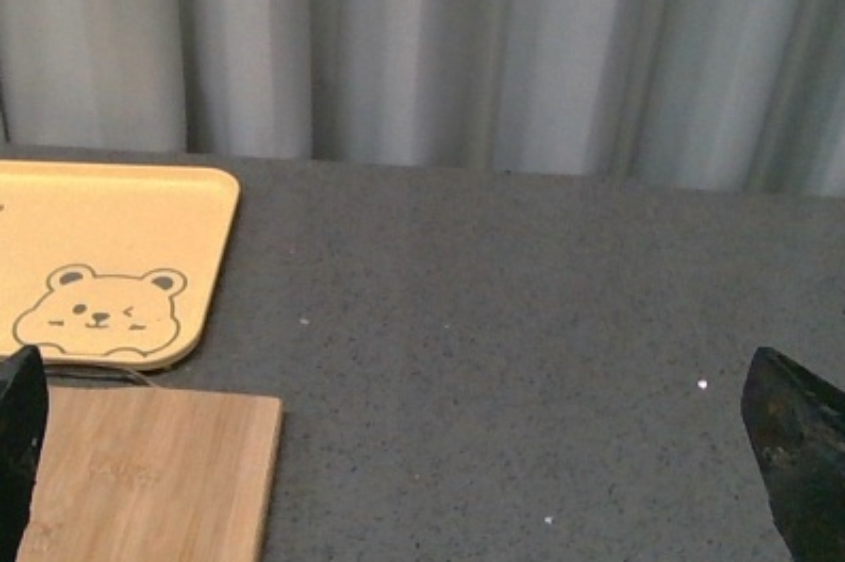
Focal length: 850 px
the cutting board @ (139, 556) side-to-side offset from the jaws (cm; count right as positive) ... -8.3
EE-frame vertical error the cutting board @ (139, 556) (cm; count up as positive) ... -26.2
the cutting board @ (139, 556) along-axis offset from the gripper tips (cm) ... 16.4
